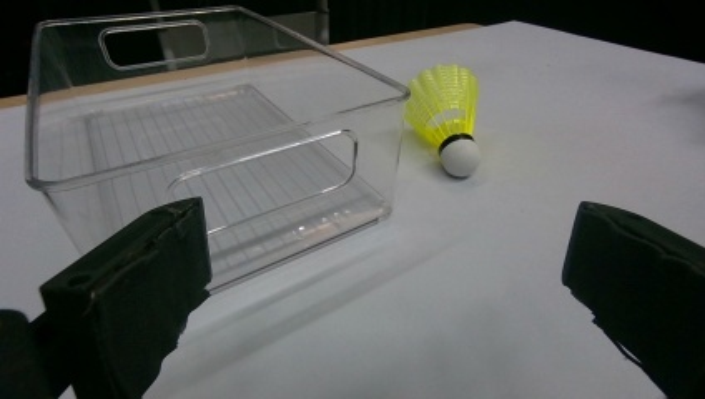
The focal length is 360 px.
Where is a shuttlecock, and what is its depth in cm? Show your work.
Position in the image: (439, 110)
Endpoints: (410, 123), (473, 120)
Apparent size = sqrt((473 - 410)^2 + (123 - 120)^2) = 63 px
Real size: about 4.9 cm
Distance = focal length * real size / apparent size = 360 * 4.9 / 63 = 28.0 cm
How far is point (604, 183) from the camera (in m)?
0.260
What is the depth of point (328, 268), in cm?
19.0
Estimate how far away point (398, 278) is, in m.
0.187
